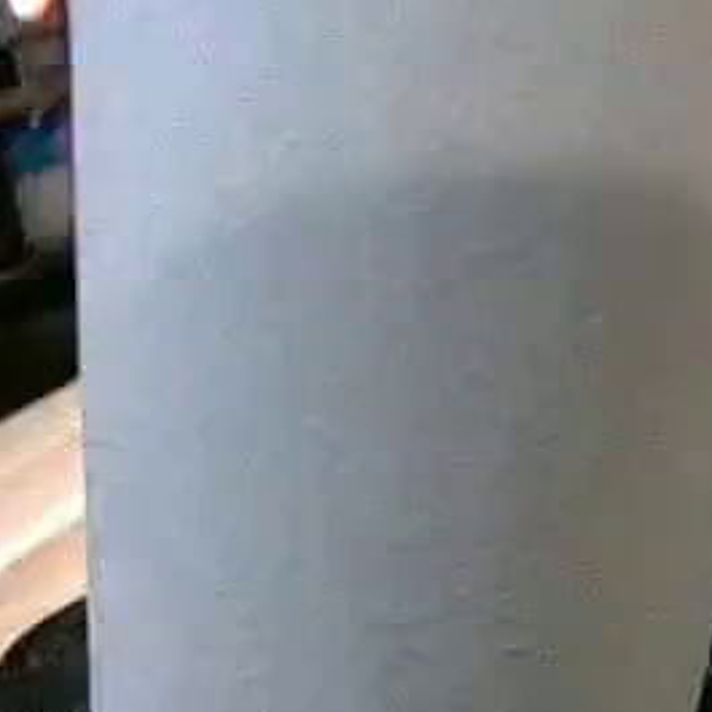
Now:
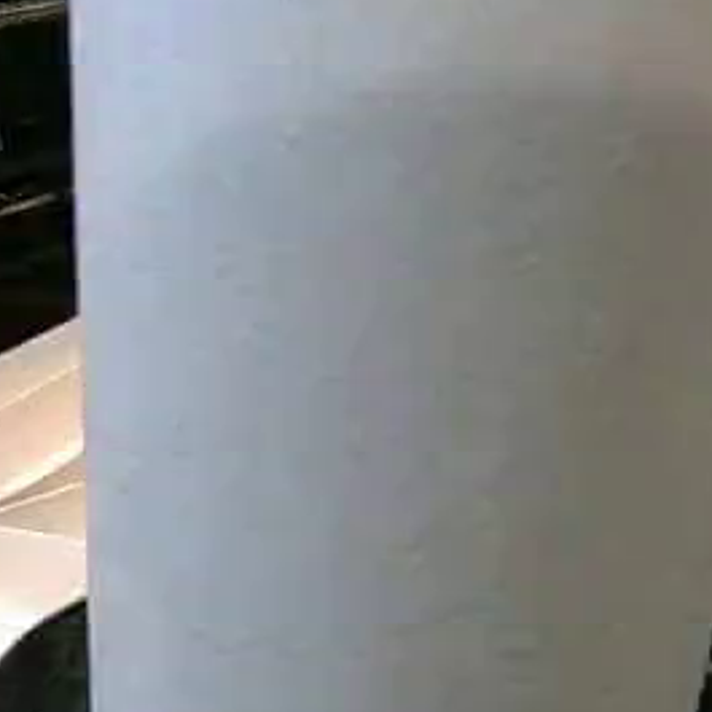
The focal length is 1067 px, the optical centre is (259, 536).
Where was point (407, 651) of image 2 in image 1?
moved
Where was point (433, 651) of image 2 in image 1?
moved
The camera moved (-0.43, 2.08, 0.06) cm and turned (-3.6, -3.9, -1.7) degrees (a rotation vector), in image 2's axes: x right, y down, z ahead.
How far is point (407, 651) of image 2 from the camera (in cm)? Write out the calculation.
Match in image 1: it moved, so can't triangulate
Estimated depth ≈ 6.0 cm
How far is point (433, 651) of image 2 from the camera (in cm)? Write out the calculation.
Match in image 1: it moved, so can't triangulate
Estimated depth ≈ 6.0 cm
